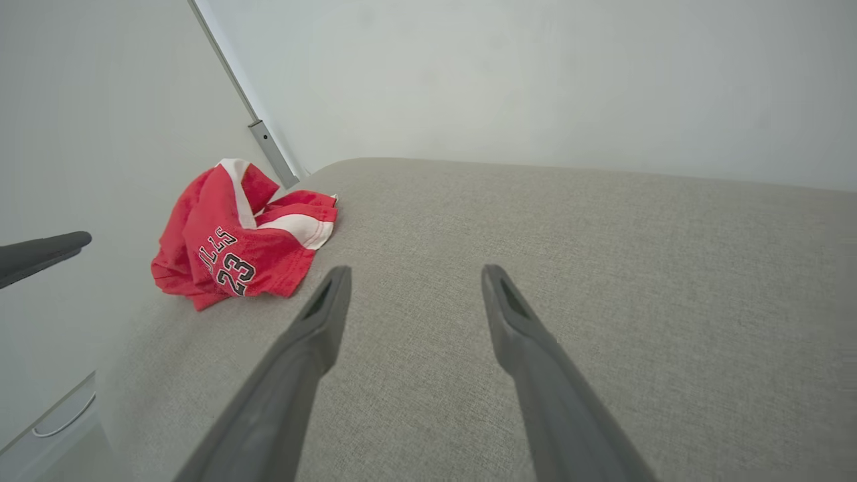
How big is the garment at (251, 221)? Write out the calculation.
True size ≈ 15.2 cm
Endpoints: (221, 300), (269, 178)
Apparent size = sqrt((269 - 221)^2 + (300 - 178)^2) = 131 px
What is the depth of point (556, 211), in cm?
30.6
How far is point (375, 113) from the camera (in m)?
0.71
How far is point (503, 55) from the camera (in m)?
0.48
